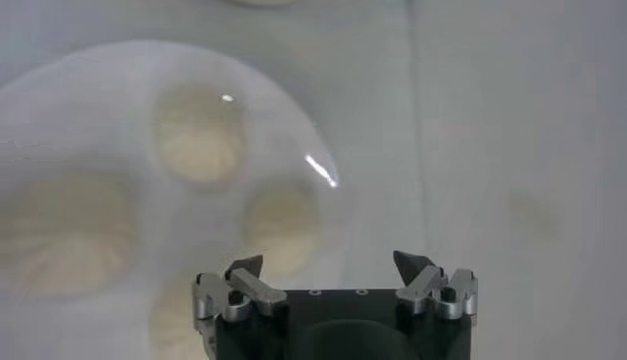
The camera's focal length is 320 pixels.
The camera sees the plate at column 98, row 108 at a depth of 9.4 in.
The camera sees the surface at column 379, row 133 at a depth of 17.3 in.
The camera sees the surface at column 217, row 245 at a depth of 11.5 in.
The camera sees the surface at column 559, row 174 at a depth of 14.3 in.
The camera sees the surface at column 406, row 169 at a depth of 18.3 in.
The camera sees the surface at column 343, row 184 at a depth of 15.5 in.
